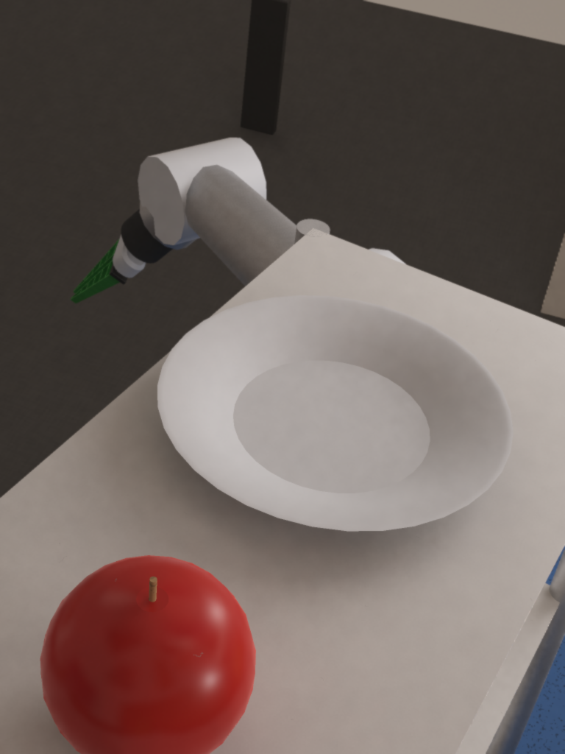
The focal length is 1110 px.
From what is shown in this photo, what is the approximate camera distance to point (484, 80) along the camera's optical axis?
4.487 metres

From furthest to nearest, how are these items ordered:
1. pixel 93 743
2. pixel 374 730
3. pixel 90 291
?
pixel 90 291 → pixel 374 730 → pixel 93 743

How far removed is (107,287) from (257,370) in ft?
2.855

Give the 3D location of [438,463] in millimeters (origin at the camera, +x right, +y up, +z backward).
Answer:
(75, -42, -536)

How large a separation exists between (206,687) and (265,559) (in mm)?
124

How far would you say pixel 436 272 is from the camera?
3350 millimetres

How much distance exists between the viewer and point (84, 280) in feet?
4.817

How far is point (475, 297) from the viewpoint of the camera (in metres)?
0.664

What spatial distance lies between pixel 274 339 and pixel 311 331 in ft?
0.073

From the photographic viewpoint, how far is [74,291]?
1.484 m

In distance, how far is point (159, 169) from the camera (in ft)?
4.179

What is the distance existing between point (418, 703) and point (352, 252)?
32.5 centimetres

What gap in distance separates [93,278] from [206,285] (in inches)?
68.10

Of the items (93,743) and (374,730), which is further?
(374,730)

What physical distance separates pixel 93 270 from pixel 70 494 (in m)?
0.991

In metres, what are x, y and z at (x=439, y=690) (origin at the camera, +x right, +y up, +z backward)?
(0.063, -0.125, -0.444)

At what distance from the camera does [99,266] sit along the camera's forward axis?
145.1cm

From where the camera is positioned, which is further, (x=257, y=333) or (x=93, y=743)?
(x=257, y=333)

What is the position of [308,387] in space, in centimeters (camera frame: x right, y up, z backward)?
(1.4, -0.6, -57.6)

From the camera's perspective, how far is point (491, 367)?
61.3 centimetres

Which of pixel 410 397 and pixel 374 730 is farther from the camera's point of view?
pixel 410 397

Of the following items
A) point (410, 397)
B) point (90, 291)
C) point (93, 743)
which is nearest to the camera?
point (93, 743)

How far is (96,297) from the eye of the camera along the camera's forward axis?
3.068 meters
